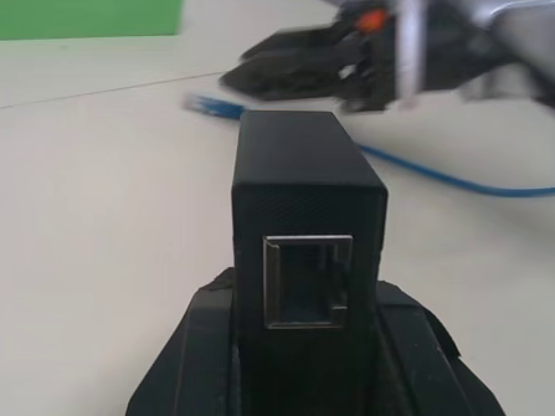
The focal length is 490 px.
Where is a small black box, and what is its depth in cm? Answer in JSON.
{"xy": [309, 257], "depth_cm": 6.7}
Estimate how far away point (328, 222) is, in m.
0.066
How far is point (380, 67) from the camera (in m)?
0.275
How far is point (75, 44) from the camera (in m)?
0.360
